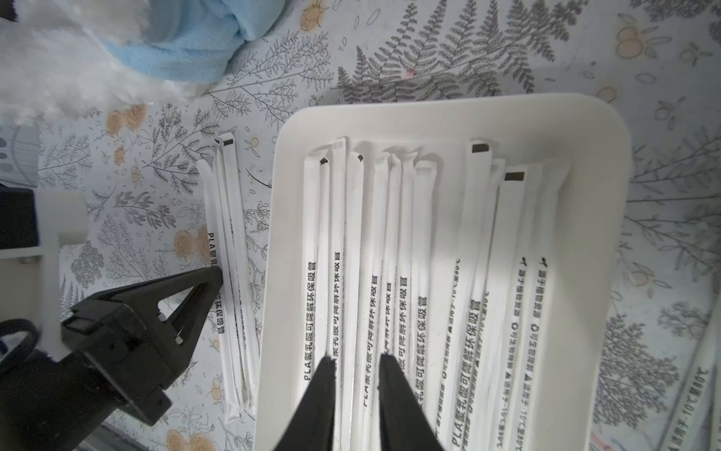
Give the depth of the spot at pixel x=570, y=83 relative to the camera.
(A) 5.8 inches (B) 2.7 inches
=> (A) 5.8 inches
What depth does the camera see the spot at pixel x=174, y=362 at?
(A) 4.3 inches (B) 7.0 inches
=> (B) 7.0 inches
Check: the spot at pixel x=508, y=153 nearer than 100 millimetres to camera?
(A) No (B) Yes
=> (A) No
